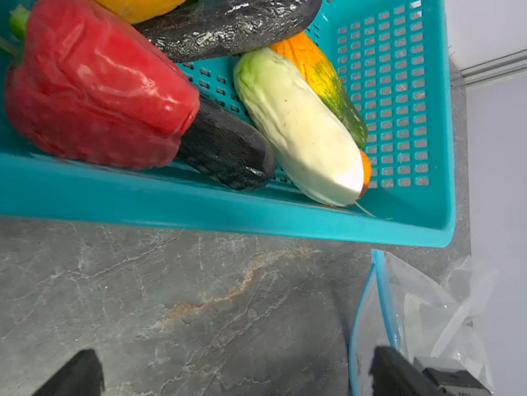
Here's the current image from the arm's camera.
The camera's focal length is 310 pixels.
Operator: To tow the red pepper at column 92, row 83 over to the dark aubergine, which way should the robot drag it, left or right?
Robot: right
Operator: Pulled directly away from the camera, would the red pepper at column 92, row 83 lead the way ahead of the dark aubergine?
Robot: no
Operator: If I drag the dark aubergine straight away from the red pepper at column 92, row 83, which way does it move in the image, right or left?
Robot: right
Operator: Which of the dark aubergine or the red pepper at column 92, row 83 could the wrist camera touch with a longer straight move?
Robot: the dark aubergine
